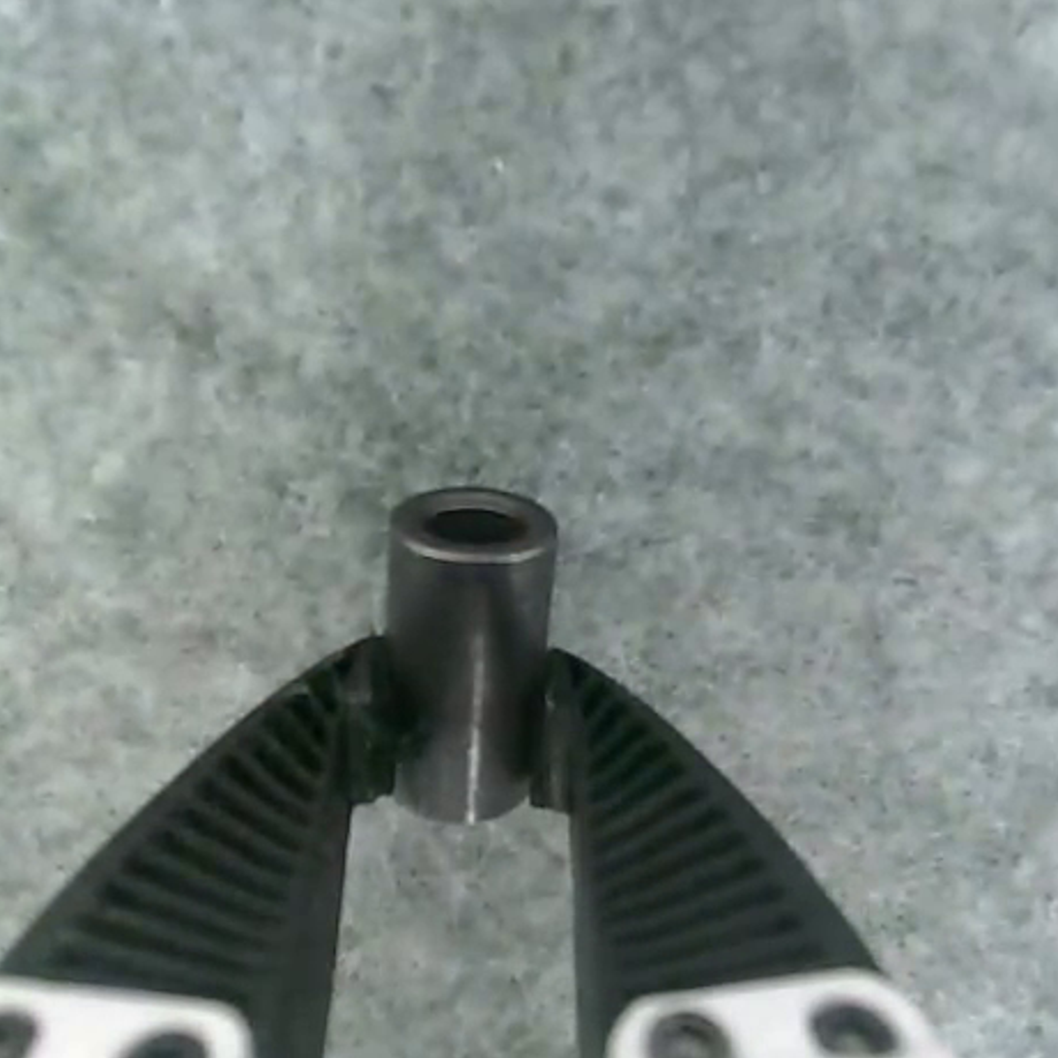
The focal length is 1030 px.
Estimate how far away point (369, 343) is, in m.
0.13
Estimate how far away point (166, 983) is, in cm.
7.8
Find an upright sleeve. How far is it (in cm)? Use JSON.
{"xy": [470, 615], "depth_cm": 11.1}
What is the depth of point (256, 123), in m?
0.12
